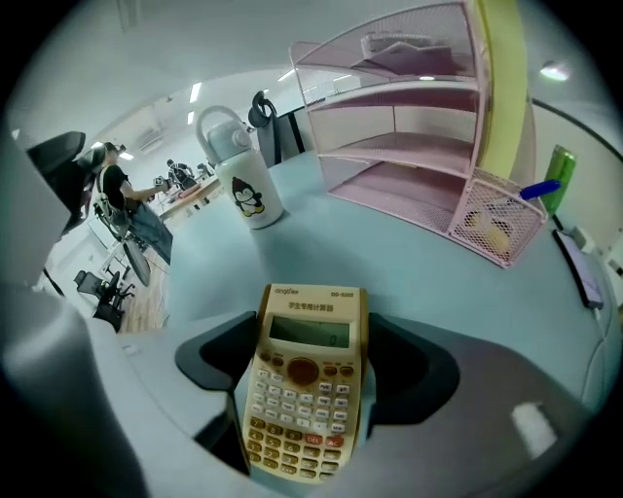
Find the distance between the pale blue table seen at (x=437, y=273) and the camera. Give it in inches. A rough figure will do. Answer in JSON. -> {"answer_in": 5}
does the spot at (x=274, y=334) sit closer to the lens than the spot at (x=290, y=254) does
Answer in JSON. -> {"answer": true}
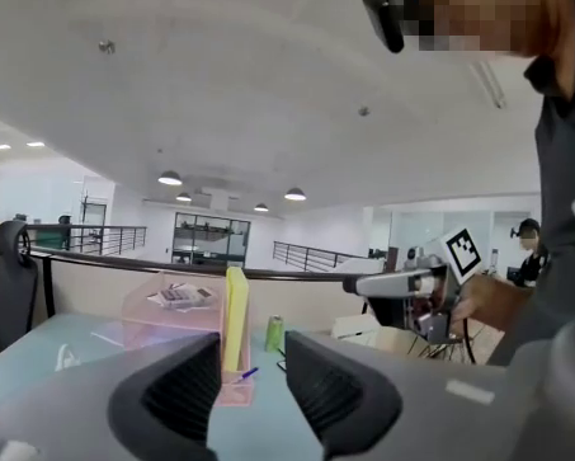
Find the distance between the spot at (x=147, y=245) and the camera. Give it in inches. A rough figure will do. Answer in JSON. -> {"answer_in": 226}
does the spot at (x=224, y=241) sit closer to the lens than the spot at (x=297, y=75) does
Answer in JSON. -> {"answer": false}
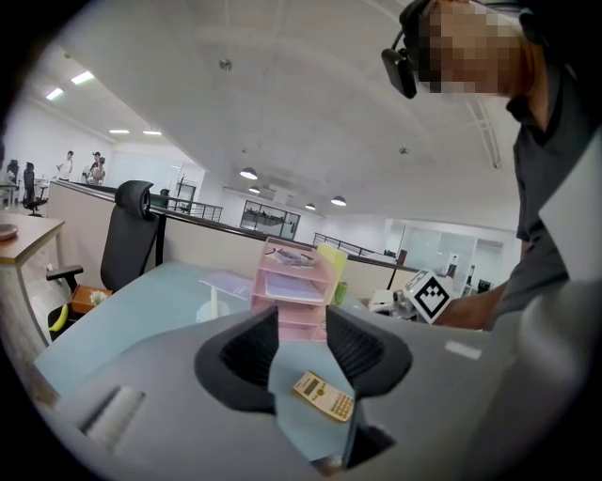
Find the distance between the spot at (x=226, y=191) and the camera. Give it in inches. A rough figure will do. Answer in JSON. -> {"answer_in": 243}
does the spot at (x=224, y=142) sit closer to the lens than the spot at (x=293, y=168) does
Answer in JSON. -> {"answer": true}
